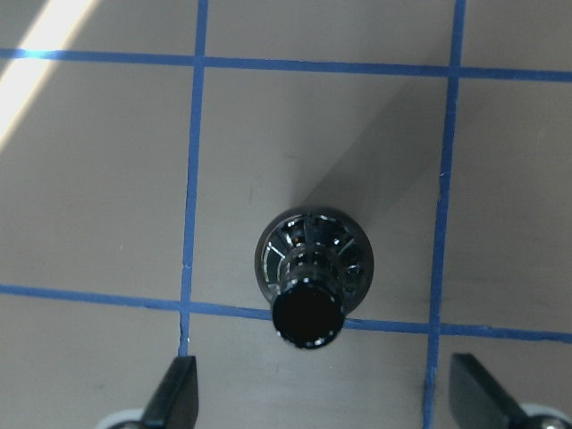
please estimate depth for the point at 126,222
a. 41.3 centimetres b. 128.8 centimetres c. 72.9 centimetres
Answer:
a. 41.3 centimetres
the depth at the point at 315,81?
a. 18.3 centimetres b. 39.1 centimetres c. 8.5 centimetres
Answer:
b. 39.1 centimetres
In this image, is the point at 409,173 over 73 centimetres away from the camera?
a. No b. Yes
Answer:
a. No
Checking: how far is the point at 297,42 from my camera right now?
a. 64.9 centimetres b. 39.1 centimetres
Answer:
b. 39.1 centimetres
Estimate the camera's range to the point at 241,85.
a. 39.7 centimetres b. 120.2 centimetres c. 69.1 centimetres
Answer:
a. 39.7 centimetres
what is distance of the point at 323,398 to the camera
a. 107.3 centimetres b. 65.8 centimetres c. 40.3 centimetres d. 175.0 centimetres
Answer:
c. 40.3 centimetres
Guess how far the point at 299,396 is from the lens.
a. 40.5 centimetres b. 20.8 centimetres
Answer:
a. 40.5 centimetres
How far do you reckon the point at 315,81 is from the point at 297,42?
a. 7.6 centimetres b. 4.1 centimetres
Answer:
b. 4.1 centimetres
